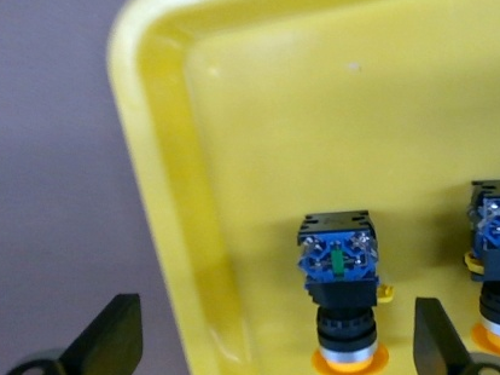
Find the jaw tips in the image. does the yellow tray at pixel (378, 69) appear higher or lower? The yellow tray at pixel (378, 69) is higher in the image.
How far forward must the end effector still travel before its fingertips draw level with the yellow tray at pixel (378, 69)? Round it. Approximately 0.07 metres.
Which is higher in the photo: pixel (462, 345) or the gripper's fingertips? The gripper's fingertips are higher in the photo.
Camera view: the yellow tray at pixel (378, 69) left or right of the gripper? My answer: right.
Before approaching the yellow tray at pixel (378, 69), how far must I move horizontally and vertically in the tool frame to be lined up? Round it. You'd move 0.04 metres right and 0.08 metres up.
